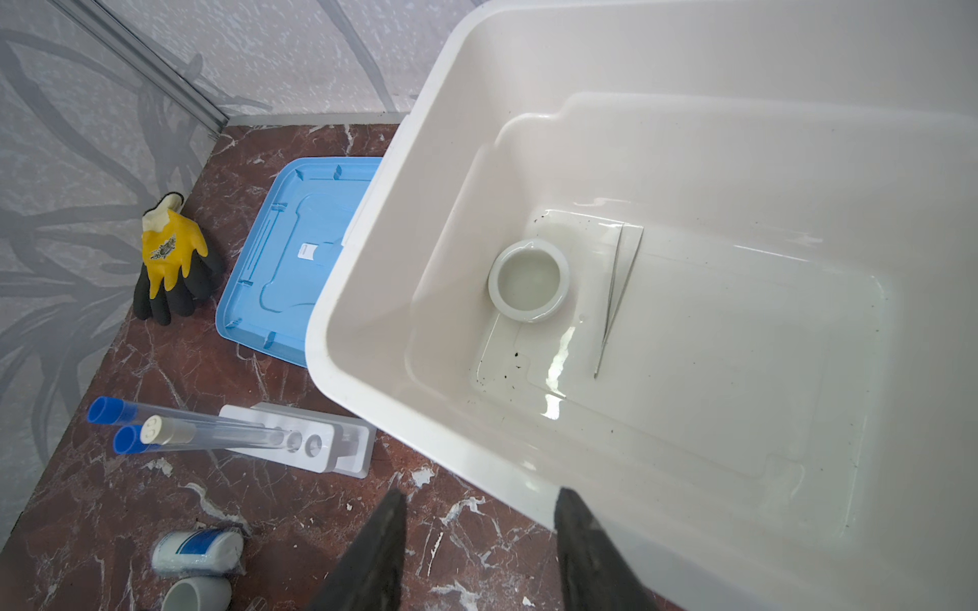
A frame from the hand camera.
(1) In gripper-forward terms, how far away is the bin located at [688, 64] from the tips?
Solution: 16.1 centimetres
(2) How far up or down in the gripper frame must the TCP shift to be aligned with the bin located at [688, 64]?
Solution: up: 11.4 centimetres
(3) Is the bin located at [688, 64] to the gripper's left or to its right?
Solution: right
